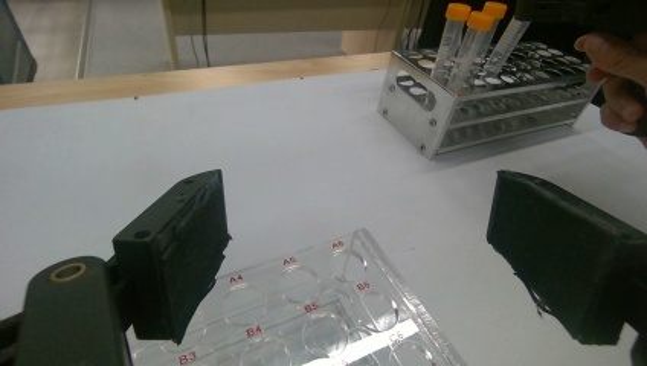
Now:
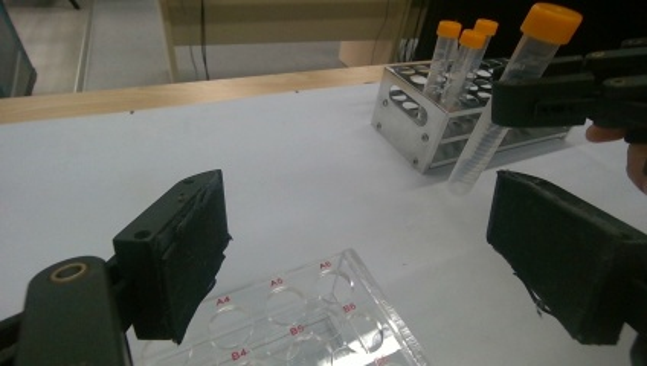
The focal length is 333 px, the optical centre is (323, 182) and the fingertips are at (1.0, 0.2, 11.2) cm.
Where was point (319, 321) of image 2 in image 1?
[331, 302]
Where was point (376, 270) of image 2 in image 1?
[388, 251]
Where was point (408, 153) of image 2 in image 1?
[415, 139]
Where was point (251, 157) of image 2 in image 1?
[256, 143]
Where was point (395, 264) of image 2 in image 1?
[405, 247]
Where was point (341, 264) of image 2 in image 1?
[353, 244]
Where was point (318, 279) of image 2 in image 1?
[331, 259]
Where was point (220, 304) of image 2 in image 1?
[233, 282]
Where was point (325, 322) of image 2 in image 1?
[336, 304]
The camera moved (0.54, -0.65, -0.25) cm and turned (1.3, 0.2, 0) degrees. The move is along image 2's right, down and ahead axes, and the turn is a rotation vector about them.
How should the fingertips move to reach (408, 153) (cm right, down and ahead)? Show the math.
Match in image 1: (415, 139)
Lens distortion: small
Corrected for the turn = (415, 139) rotated by (-1.3, -0.2, 0) degrees = (414, 147)
Disparity in x = 414 - 408 = 6 px, too small to triangulate
Estimated depth ≈ 35.3 cm
Right of the camera ≈ 9.1 cm
Down from the camera ≈ -3.2 cm
Offset = (right, down, depth) - fingertips = (9.1, -3.2, 35.3) - (1.0, 0.2, 11.2) = (8.1, -3.4, 24.1) cm
Between the fingers? no
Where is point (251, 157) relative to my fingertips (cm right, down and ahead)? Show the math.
Match in image 1: (256, 143)
Lens distortion: small
Corrected for the turn = (256, 143) rotated by (-1.3, -0.2, 0) degrees = (255, 151)
Disparity in y = 151 - 157 = -6 px, too small to triangulate
Estimated depth ≈ 33.0 cm
Right of the camera = (x - centre x) × depth / focal length = (251 - 323) × 33.0 / 333 = -7.1 cm
Down from the camera = (y - centre y) × depth / focal length = (157 - 182) × 33.0 / 333 = -2.5 cm
Offset = (right, down, depth) - fingertips = (-7.1, -2.5, 33.0) - (1.0, 0.2, 11.2) = (-8.1, -2.7, 21.8) cm
Between the fingers? no
